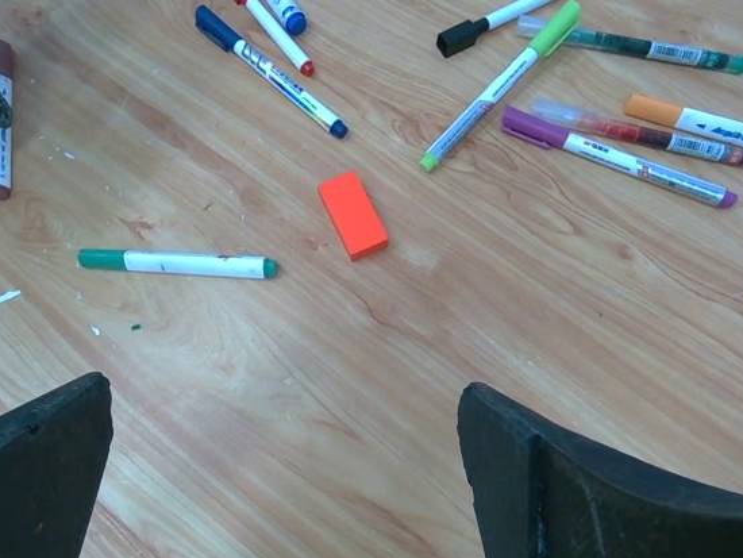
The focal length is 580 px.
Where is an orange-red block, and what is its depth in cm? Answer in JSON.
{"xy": [346, 199], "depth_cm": 34.5}
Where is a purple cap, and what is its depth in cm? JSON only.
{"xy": [524, 124], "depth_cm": 35.1}
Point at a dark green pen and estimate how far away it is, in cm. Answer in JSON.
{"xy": [639, 47], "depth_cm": 36.3}
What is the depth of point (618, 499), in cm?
7.4
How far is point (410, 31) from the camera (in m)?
0.389
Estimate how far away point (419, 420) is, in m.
0.320
